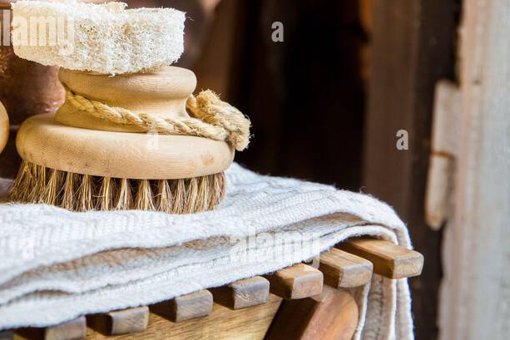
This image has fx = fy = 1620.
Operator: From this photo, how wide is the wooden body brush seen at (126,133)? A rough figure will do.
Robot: 11 cm
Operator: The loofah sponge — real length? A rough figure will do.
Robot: 9 cm
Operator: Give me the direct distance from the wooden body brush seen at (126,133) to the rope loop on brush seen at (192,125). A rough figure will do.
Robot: 4 cm
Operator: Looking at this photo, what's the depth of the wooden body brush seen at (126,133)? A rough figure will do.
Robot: 87 cm
